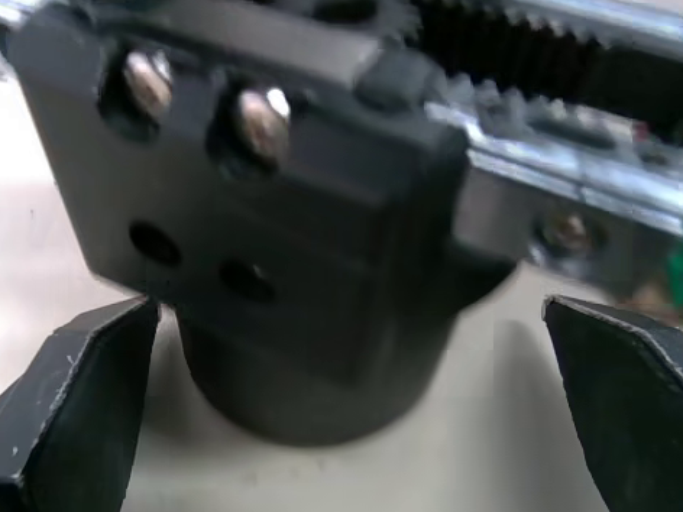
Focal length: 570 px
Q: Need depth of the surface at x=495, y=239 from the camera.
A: I'd say 0.061 m.
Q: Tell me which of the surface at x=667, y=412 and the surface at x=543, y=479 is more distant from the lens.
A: The surface at x=543, y=479 is the farther one.
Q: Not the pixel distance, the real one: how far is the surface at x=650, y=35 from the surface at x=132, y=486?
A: That's roughly 0.090 m.
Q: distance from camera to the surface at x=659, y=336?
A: Approximately 0.076 m.
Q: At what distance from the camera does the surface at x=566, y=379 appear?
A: 0.099 m, roughly.
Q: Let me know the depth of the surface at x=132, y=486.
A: About 0.084 m.
